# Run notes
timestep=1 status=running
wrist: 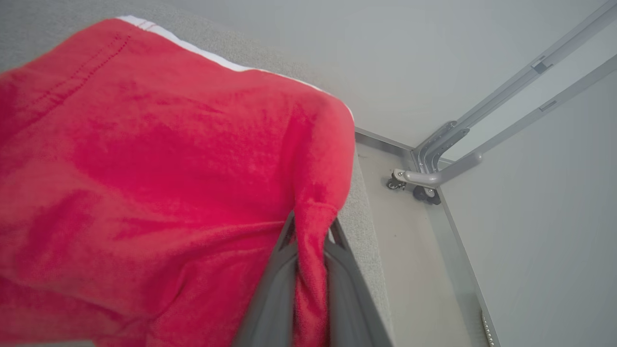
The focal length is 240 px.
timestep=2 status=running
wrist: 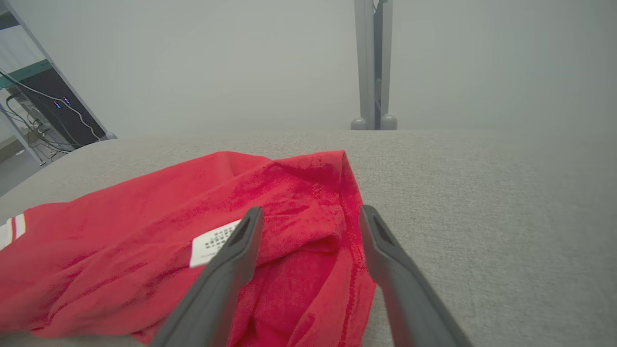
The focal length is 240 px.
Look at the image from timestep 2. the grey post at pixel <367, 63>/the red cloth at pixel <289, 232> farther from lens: grey post
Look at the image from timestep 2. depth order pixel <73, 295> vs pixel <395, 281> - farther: pixel <73, 295>
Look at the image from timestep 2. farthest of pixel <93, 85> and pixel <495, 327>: pixel <93, 85>
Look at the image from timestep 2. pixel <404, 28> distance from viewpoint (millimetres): 455
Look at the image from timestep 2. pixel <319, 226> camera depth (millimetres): 130
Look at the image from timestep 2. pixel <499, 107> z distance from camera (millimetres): 497
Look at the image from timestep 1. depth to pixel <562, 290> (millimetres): 456
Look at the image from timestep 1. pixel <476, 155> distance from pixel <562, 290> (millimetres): 382
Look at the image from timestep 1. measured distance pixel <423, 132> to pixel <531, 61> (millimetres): 324
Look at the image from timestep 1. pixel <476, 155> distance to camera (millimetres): 680
